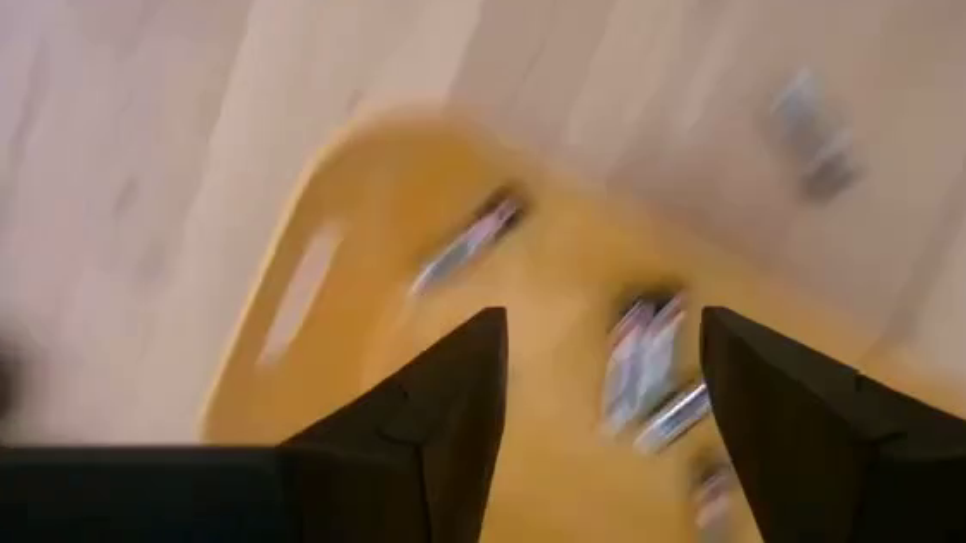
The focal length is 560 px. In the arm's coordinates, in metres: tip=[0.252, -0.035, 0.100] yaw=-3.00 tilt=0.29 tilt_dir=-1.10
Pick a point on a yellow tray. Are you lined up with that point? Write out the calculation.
Yellow tray: at (396, 188)
Spot straight below the gripper: (609, 266)
Gap right in the image ≈ -0.087 m
Gap up in the image ≈ 0.032 m
Image right, in the arm's axes = (cos(yaw), sin(yaw)) = (cos(-3.00), sin(-3.00)) = (-0.990, -0.141)
Image up, in the arm's axes = (-sin(yaw), cos(yaw)) = (0.141, -0.990)
Move = gap right × image right + gap up × image up = -0.087 × (-0.990, -0.141) + 0.032 × (0.141, -0.990) = (0.091, -0.019) m
Goal = tip + move = (0.252, -0.035) + (0.091, -0.019) = (0.343, -0.054) m
Length of the move = √(0.091² + (-0.019)²) = 0.093 m
Lined up (within 0.02 m)? 0.093 ≥ 0.02, so no
